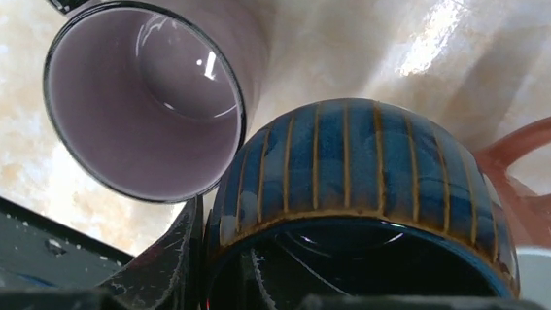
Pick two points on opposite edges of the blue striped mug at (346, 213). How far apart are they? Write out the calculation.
Real size ~ 7.2 cm
Edge pixels: (204, 243), (489, 184)
Size in pixels = sqrt((489 - 204)**2 + (243 - 184)**2) = 291 px
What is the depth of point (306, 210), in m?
0.09
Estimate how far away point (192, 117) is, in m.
0.25
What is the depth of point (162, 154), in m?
0.22
